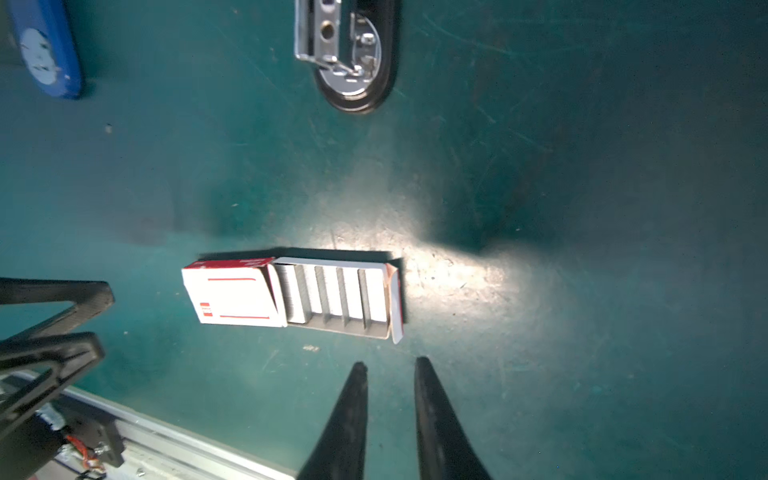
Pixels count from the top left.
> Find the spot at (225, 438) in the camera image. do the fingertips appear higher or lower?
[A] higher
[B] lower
A
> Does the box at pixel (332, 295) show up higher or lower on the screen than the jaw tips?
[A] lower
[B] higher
B
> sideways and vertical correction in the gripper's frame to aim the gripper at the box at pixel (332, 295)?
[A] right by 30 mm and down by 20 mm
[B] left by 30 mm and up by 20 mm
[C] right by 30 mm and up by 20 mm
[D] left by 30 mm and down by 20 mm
D
